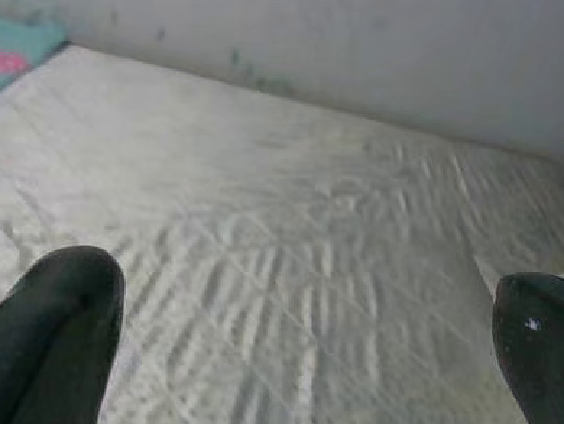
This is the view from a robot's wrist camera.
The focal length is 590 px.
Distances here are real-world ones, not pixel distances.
Judging from the image, how far is point (26,236) from point (441,219)?
~646 mm.

How distant is point (181,397) from point (437,223)?
~581 mm.

Please tell me the depth of point (334,164) as seen from the camera.
~1100 mm.

Of point (12,164) and point (441,219), is the latter farther from the camera?
Yes.

Tell me how far into the scene point (454,148) sits, measured from the camera.
~1307 mm.

Which is further into the scene, point (181,397) or point (437,223)?
Point (437,223).

